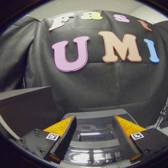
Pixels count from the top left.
From the viewpoint of this photo, the point at (37,66) is 0.501 m away.
In camera coordinates, the point at (125,71) has a depth of 0.411 m.
The Euclidean distance from the point at (147,64) to the point at (125,71) measures 0.207 m.
